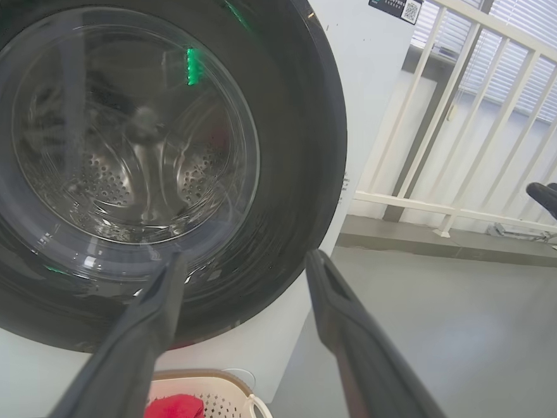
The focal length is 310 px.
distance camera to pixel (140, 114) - 351 mm
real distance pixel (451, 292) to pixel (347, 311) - 1556 mm
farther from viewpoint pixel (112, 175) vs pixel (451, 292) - pixel (451, 292)
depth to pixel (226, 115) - 356 mm
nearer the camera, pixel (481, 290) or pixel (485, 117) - pixel (481, 290)
